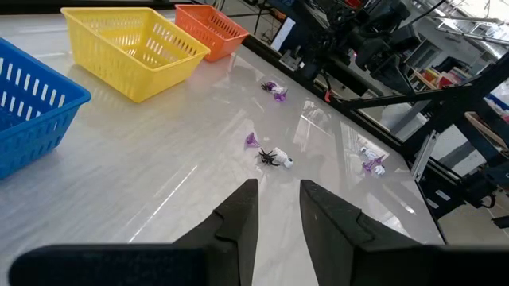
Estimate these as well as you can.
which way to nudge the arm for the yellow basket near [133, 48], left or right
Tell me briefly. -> Left for the yellow basket near [133, 48].
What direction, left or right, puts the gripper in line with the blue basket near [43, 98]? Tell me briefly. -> From what I can see, left.
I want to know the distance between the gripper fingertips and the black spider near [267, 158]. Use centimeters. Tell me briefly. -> The black spider near [267, 158] is 25.1 centimetres away.
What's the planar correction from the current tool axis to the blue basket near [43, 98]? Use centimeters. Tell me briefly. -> Move the gripper 17.8 centimetres left and 2.2 centimetres up.
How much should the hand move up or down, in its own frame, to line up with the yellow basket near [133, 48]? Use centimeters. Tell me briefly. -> Shift 6.2 centimetres up.
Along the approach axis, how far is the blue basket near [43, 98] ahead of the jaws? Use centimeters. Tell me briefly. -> Still 10.3 centimetres.
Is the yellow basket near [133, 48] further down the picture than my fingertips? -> No.
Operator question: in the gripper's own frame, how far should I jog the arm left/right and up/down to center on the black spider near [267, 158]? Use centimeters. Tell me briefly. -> You'd move 0.4 centimetres right and 8.4 centimetres down.
